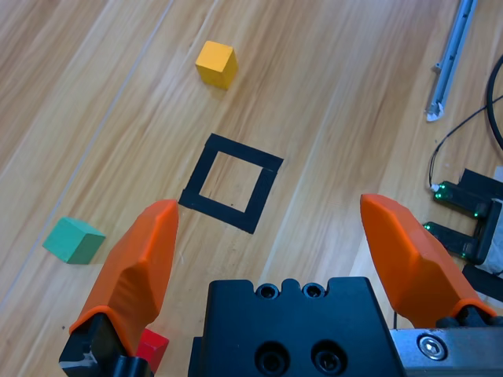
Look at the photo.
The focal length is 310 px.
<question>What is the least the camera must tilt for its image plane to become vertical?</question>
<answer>74°</answer>
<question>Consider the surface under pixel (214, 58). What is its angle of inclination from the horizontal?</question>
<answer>1°</answer>
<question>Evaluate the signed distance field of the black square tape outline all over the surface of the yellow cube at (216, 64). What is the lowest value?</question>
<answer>0.06 meters</answer>
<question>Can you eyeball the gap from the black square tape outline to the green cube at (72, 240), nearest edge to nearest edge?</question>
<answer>0.10 meters</answer>
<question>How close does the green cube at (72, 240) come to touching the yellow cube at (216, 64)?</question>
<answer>0.23 meters</answer>
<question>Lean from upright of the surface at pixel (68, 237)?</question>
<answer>89°</answer>
